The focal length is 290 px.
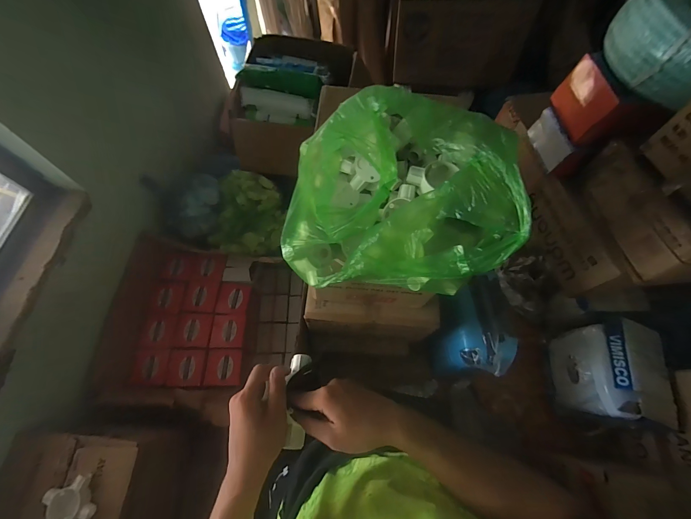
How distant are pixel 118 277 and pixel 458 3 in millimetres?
1827

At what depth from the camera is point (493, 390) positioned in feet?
4.153

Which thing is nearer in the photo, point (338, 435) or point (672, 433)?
point (338, 435)

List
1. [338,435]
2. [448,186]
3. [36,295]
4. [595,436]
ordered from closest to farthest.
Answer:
[338,435] < [448,186] < [36,295] < [595,436]

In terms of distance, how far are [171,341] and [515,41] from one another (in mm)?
1971

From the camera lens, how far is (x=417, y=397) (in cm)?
134.6

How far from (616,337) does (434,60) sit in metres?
1.539

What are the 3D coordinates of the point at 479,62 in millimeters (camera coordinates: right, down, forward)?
(676, -996, 1473)

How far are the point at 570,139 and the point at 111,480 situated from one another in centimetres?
170.1

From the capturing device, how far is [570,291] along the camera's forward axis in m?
1.147

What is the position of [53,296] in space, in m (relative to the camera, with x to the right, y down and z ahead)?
(-0.783, 0.100, 0.780)

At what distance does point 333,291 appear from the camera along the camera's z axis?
0.846 m

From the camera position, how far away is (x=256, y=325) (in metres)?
1.205

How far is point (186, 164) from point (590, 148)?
5.031 ft

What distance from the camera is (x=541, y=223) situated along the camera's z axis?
1.248 metres

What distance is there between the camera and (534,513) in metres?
0.298

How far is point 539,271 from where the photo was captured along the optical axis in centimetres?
142.7

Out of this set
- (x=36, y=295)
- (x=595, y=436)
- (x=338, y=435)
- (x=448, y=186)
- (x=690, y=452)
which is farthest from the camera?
(x=595, y=436)

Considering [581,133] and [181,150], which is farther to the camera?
[181,150]

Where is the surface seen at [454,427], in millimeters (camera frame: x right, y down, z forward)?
(485, 746, 1292)

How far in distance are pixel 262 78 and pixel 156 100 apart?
0.383 m

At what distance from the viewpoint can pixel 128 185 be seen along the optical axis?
3.336 ft

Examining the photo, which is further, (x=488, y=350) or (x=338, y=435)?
(x=488, y=350)
